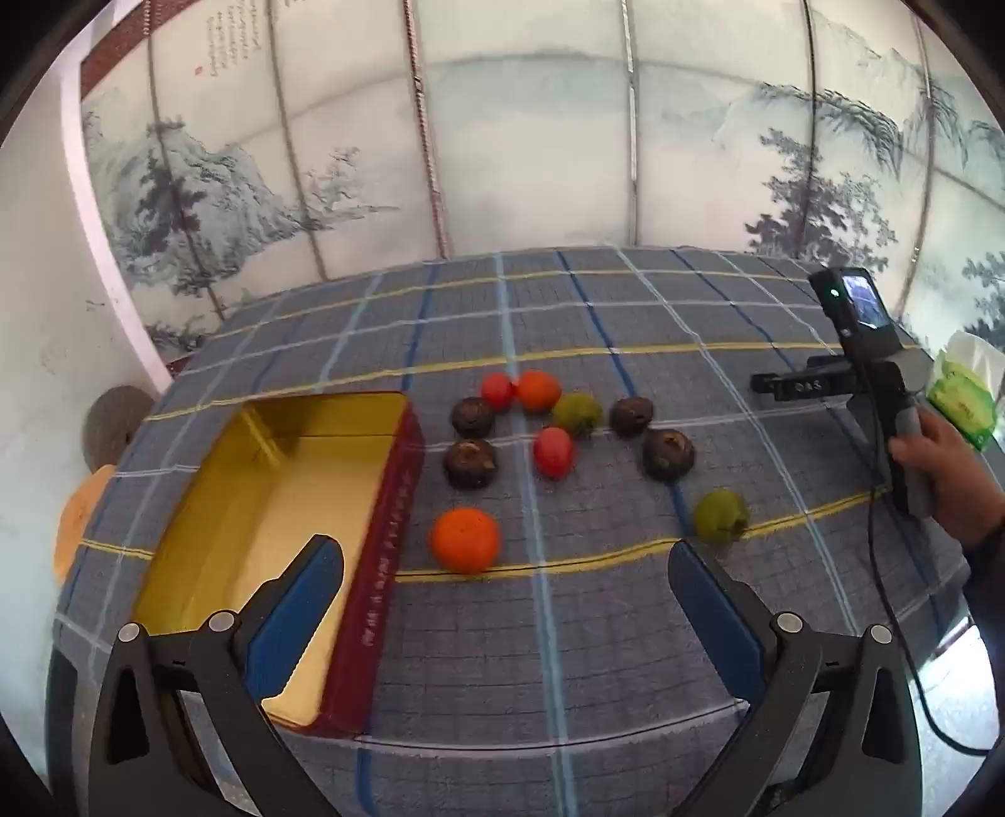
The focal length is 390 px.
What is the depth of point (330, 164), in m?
0.82
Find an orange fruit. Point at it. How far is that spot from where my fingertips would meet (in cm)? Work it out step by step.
Where the fingertips would meet: at (503, 526), depth ≈ 13.1 cm
Orange fruit: at (465, 534), depth ≈ 22.6 cm
Ahead = object depth − fingertip depth = 22.6 − 13.1 = 9.5 cm
Right of the fingertips ≈ -2.3 cm
Down from the fingertips ≈ 3.1 cm
Straight-line distance = √(ahead² + right² + down²) = √(9.5² + (-2.3)² + 3.1²) = 10.3 cm
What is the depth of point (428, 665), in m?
0.19
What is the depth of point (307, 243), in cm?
102.9
